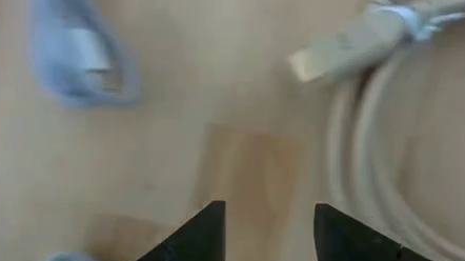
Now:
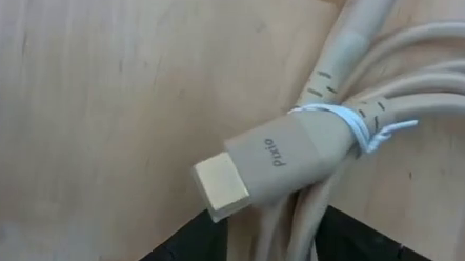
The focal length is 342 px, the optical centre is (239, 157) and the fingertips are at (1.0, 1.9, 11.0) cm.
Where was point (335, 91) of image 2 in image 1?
[394, 0]
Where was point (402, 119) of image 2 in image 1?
[451, 11]
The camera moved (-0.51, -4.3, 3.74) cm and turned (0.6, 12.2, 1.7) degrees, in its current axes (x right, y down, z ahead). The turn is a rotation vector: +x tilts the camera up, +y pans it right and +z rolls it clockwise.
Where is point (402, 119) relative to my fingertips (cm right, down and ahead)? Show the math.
In image 1: (451, 11)
Lens distortion: small
Without the rotation = (451, 11) rotated by (-0.6, -12.2, -1.7) degrees = (356, 24)
Disparity in y = 24 − 119 = -95 px
Pixels from centre = 24 − 157 = -133 px
Depth = (focal length × move down − pixels from centre × move ahead) / disparity = (342 × (-4.3) − (-133) × 3.74) / (-95) = (-1470.6 − (-497.42)) / (-95) = -973.18 / (-95) = 10.2 cm
Right of the camera = (x − centre x) × depth / focal length = (402 − 239) × 10.2 / 342 = 4.9 cm
Down from the camera = (y − centre y) × depth / focal length = (119 − 157) × 10.2 / 342 = -1.1 cm
Offset = (right, down, depth) − fingertips = (4.9, -1.1, 10.2) − (1.0, 1.9, 11.0) = (3.9, -3.0, -0.8) cm
Is that point where the fingertips would close? no
